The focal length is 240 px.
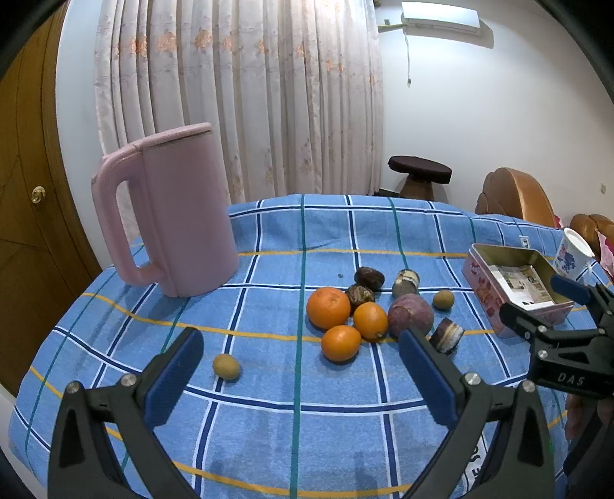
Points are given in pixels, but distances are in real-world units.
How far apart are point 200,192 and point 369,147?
2142mm

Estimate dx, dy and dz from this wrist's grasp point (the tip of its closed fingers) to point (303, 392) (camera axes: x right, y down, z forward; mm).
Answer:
(3, 80, 54)

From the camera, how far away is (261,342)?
233 mm

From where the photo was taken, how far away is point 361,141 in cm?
181.3

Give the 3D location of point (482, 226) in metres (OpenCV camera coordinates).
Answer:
(0.333, -0.067, 0.333)

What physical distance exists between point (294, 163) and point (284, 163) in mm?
65

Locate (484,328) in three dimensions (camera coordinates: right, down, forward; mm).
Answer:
(233, 83, 221)

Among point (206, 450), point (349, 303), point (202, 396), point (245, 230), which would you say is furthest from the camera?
point (245, 230)

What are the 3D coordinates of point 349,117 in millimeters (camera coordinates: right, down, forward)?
(407, -1207, 1649)

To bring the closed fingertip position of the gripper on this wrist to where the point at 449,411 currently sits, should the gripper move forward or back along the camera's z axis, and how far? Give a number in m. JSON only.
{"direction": "back", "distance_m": 0.075}

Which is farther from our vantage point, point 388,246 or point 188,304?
point 388,246

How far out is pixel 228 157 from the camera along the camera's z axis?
37.46 inches

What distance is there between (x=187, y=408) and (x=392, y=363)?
200mm

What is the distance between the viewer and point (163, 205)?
0.728ft

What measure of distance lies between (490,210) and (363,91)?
56.56 inches

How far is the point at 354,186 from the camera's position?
2047 millimetres

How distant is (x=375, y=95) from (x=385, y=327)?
2353 mm

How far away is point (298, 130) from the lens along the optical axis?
3.845 ft

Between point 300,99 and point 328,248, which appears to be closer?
point 328,248

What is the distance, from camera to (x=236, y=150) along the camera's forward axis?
963 millimetres

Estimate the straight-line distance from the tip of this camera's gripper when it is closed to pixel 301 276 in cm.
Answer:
18.8

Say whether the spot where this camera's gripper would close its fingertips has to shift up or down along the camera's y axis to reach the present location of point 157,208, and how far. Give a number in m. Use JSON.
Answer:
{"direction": "up", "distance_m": 0.095}

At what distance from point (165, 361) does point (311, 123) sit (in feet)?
4.92

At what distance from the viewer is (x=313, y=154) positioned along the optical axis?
1374 mm

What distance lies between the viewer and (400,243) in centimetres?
35.3

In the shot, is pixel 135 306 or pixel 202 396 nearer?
pixel 202 396

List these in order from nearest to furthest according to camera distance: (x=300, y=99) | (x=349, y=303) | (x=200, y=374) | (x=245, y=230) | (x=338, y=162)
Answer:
(x=200, y=374)
(x=349, y=303)
(x=245, y=230)
(x=300, y=99)
(x=338, y=162)
